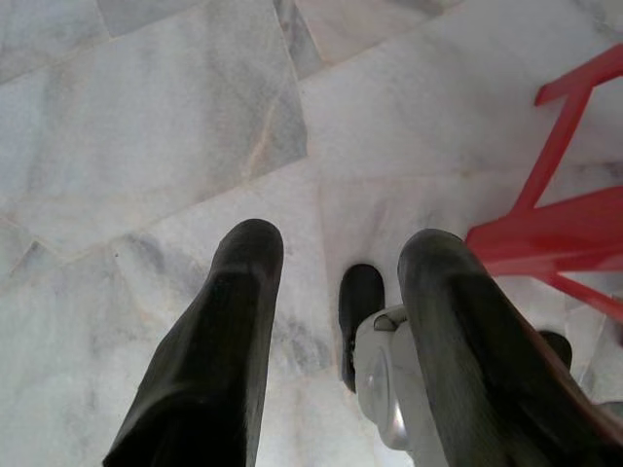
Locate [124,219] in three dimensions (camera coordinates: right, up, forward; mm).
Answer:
(-311, 21, 652)

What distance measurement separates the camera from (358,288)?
604 mm

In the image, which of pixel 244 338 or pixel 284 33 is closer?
pixel 244 338

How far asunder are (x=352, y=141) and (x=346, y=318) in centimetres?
28.3

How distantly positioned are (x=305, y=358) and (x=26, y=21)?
2.462 ft

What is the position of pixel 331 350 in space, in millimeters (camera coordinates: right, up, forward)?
(29, -187, 624)

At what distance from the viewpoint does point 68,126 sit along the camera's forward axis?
67.1 centimetres

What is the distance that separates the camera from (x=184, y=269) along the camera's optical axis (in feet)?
2.101

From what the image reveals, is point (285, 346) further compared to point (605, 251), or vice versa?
point (285, 346)

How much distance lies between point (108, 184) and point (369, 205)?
433 millimetres

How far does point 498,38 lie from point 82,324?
832mm

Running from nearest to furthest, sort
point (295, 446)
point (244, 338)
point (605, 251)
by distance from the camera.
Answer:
point (244, 338)
point (605, 251)
point (295, 446)

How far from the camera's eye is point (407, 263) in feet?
0.328

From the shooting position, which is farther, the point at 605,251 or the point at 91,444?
the point at 91,444

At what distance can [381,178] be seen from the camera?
642 mm

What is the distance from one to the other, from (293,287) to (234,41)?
0.426m

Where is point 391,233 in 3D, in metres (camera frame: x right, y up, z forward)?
(0.126, -0.003, 0.636)

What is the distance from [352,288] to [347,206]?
131 millimetres

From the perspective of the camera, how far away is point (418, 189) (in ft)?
2.098

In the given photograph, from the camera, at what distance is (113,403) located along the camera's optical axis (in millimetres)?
628

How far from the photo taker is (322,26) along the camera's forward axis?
66.5 centimetres

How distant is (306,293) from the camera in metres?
0.631

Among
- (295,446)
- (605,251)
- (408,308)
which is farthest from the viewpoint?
(295,446)
